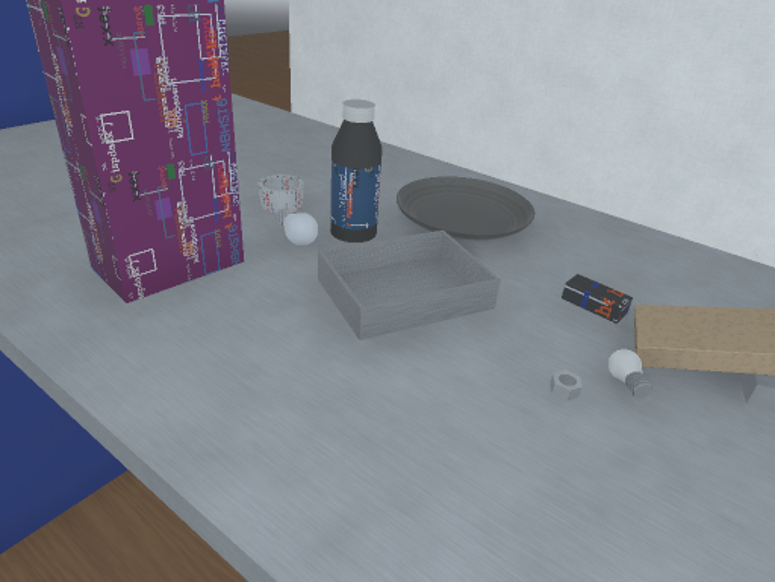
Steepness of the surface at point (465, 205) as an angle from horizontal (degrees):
1
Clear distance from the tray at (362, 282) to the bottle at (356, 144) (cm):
5.1
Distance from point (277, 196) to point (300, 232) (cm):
8.6
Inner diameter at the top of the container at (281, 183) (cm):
4.0
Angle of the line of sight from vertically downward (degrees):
57
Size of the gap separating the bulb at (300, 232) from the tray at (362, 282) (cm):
5.1
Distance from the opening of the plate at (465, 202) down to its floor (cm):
1.7
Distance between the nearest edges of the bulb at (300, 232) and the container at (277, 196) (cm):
3.2
